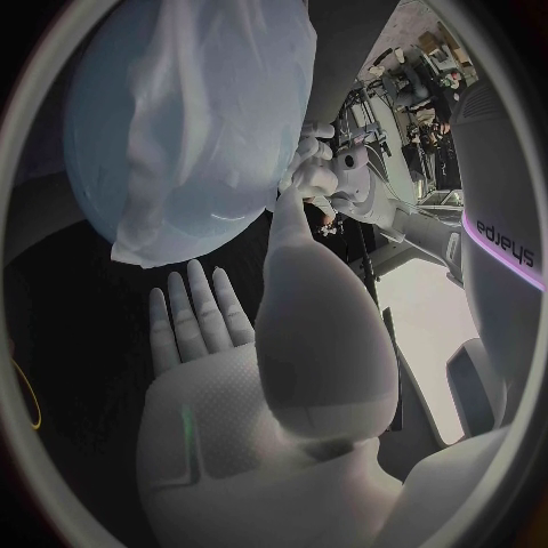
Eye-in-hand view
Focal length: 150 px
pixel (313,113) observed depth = 14 inches
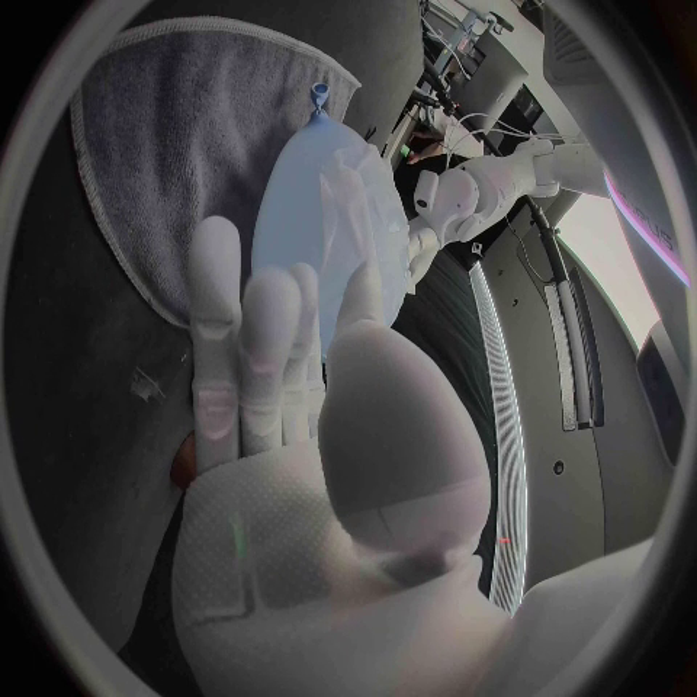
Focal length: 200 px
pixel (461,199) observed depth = 11 inches
